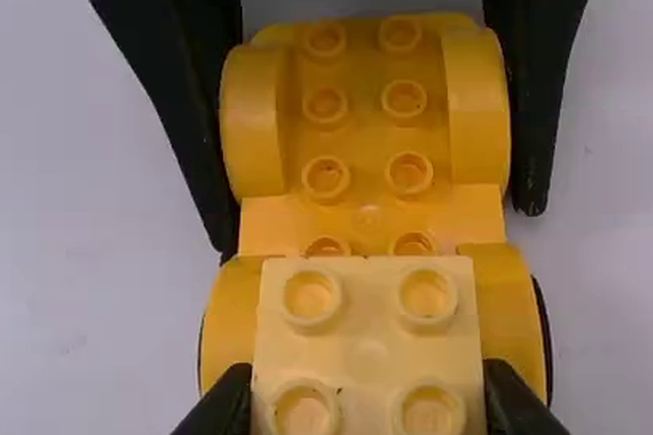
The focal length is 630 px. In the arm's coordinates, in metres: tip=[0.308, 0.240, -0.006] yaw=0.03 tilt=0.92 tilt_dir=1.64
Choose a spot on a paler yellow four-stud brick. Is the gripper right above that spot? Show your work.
Paler yellow four-stud brick: pixel (368, 394)
Going straight down, the gripper lands at: (377, 398)
Gap right in the image ≈ -0.001 m
Gap up in the image ≈ 0.000 m
Image right, in the arm's axes = (cos(yaw), sin(yaw)) = (cos(0.03), sin(0.03)) = (1.000, 0.030)
Image up, in the arm's axes = (-sin(yaw), cos(yaw)) = (-0.030, 1.000)
Move = gap right × image right + gap up × image up = -0.001 × (1.000, 0.030) + 0.000 × (-0.030, 1.000) = (-0.001, 0.000) m
Target = tip + move = (0.308, 0.240) + (-0.001, 0.000) = (0.307, 0.240) m
Length of the move = √((-0.001)² + 0.000²) = 0.001 m
Lined up (within 0.02 m)? 0.001 < 0.02, so yes
